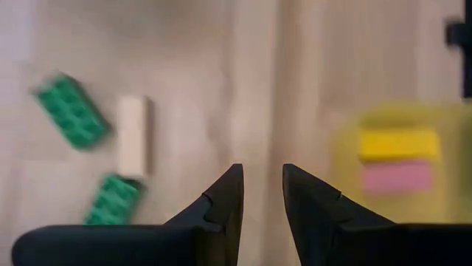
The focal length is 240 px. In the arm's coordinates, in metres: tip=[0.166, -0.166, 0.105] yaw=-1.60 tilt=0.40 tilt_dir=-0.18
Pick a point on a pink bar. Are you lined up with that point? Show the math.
Pink bar: at (397, 176)
Spot straight below the gripper: (241, 161)
Gap right in the image ≈ 0.146 m
Gap up in the image ≈ -0.015 m
Image right, in the arm's axes = (cos(yaw), sin(yaw)) = (cos(-1.60), sin(-1.60)) = (-0.029, -1.000)
Image up, in the arm's axes = (-sin(yaw), cos(yaw)) = (1.000, -0.029)
Move = gap right · image right + gap up · image up = 0.146 · (-0.029, -1.000) + (-0.015) · (1.000, -0.029) = (-0.019, -0.146) m
Target = tip + move = (0.166, -0.166) + (-0.019, -0.146) = (0.147, -0.312) m
Distance to move = √((-0.019)² + (-0.146)²) = 0.147 m
Lined up (within 0.02 m)? 0.147 ≥ 0.02, so no
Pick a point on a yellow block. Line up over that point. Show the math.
Yellow block: at (387, 144)
Spot straight below the gripper: (241, 161)
Gap right in the image ≈ 0.138 m
Gap up in the image ≈ 0.016 m
Image right, in the arm's axes = (cos(yaw), sin(yaw)) = (cos(-1.60), sin(-1.60)) = (-0.029, -1.000)
Image up, in the arm's axes = (-sin(yaw), cos(yaw)) = (1.000, -0.029)
Move = gap right · image right + gap up · image up = 0.138 · (-0.029, -1.000) + 0.016 · (1.000, -0.029) = (0.012, -0.138) m
Target = tip + move = (0.166, -0.166) + (0.012, -0.138) = (0.178, -0.304) m
Distance to move = √(0.012² + (-0.138)²) = 0.139 m
Lined up before the move (within 0.02 m)? 0.139 ≥ 0.02, so no
